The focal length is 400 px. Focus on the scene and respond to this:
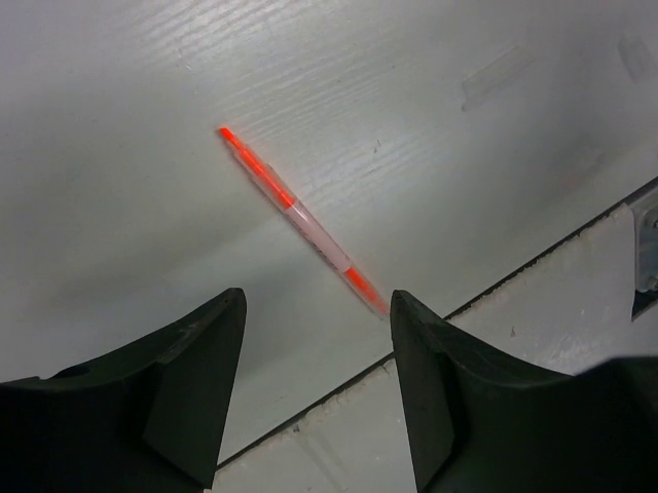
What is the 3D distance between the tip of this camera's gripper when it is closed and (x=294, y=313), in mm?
72

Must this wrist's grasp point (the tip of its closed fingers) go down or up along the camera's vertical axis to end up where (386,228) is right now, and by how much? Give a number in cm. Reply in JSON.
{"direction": "up", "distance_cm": 2.9}

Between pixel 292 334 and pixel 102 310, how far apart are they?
9.4 cm

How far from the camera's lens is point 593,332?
335mm

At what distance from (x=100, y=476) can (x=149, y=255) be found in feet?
0.421

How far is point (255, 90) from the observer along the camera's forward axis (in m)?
0.170

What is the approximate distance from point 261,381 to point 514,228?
18.4cm

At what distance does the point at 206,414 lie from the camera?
10.4cm

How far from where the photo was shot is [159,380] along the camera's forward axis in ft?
0.249

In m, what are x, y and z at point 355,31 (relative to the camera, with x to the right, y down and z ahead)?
(0.010, -0.098, 0.176)

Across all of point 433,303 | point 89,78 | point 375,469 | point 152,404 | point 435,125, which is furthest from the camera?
point 375,469

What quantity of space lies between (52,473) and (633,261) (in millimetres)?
381

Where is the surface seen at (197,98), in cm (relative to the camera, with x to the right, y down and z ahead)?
(-5.5, -6.3, 16.3)

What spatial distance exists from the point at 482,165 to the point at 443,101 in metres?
0.048

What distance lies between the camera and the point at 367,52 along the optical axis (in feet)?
0.596

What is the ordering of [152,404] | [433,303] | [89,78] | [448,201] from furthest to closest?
1. [433,303]
2. [448,201]
3. [89,78]
4. [152,404]

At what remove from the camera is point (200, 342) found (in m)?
0.100

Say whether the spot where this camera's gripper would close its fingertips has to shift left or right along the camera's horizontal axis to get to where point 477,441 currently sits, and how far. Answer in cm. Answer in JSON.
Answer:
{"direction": "right", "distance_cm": 2.9}

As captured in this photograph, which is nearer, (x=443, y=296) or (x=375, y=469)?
(x=443, y=296)

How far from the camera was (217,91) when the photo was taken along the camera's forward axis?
16.4 centimetres

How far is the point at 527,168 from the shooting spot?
0.801 feet

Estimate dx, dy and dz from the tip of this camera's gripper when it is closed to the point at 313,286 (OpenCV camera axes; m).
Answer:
(-0.004, 0.002, 0.067)

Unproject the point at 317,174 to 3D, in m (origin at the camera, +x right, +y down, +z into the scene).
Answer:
(-0.007, -0.037, 0.194)

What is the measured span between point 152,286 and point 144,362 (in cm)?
11.3

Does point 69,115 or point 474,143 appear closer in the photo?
point 69,115

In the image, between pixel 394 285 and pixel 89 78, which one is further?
pixel 394 285

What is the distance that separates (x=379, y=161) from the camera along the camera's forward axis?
204 mm
